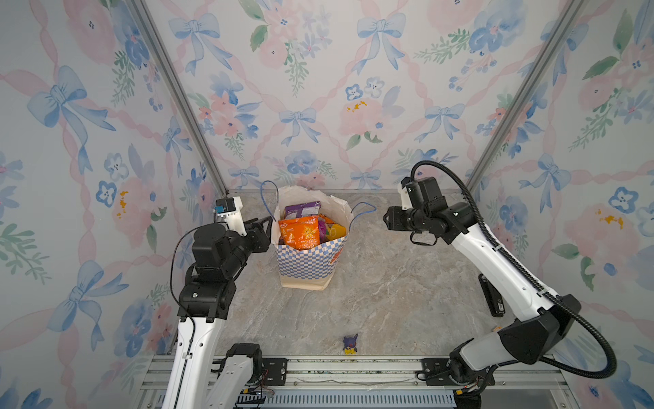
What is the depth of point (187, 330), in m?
0.427
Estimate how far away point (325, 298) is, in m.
0.901
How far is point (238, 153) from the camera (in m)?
1.106
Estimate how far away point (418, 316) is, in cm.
86.6
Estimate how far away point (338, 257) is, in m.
0.815
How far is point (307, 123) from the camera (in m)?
1.006
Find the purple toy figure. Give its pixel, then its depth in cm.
(349, 343), 75.9 cm
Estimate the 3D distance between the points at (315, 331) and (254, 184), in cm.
74.3
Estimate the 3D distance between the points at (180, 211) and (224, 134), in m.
0.359
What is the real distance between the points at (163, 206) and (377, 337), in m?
0.816
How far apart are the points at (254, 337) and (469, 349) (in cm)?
62.2
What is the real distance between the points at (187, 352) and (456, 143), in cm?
113.4
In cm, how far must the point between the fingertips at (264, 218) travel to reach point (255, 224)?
8.5
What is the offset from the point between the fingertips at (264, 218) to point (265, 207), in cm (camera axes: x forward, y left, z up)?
8.2, 1.7, 3.4
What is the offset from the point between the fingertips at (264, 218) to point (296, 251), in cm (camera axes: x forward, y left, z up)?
5.0, -7.8, -9.3
